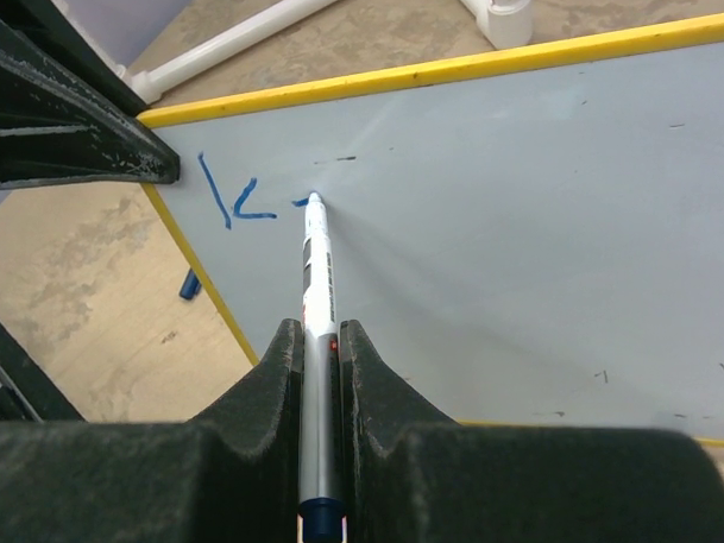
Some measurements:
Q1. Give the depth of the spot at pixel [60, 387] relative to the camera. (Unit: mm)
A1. 423 millimeters or so.

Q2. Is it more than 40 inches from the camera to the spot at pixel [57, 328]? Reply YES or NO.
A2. NO.

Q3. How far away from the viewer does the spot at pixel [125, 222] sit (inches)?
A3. Close to 19.5 inches.

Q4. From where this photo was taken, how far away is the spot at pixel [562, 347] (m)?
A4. 0.234 meters from the camera.

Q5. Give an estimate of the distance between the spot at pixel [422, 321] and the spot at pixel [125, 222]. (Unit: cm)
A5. Looks like 37.2 centimeters.

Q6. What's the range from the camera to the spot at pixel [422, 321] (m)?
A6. Looks like 0.242 meters.

